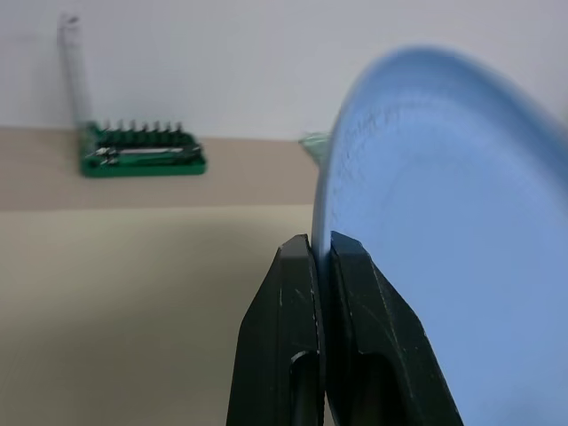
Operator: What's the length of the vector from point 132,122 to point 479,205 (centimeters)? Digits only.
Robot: 47.4
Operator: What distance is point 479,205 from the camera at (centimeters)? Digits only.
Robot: 16.2
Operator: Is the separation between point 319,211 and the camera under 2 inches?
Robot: nope
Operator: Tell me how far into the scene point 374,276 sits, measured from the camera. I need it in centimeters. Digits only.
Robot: 7.3
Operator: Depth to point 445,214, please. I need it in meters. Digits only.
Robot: 0.147
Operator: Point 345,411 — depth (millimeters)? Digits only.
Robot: 67
